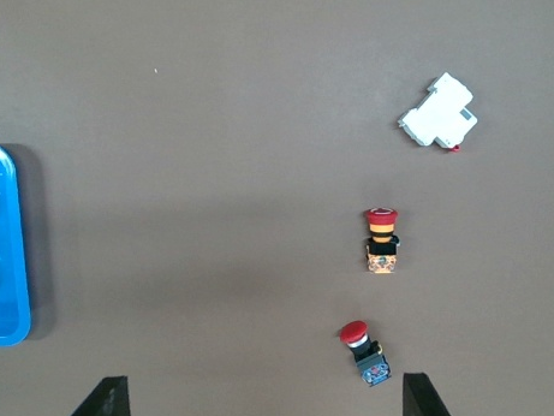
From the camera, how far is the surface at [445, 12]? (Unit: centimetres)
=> Approximately 54.3 cm
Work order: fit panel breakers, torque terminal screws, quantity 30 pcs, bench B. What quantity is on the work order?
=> The work order lists a quantity of 30 pcs.
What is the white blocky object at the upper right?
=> It looks like a circuit breaker.
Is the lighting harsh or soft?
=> The lighting is fairly soft, with faint, blurry shadows.
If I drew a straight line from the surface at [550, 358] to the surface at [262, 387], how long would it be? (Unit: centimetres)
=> Approximately 38.7 cm
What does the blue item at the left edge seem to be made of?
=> Glossy plastic
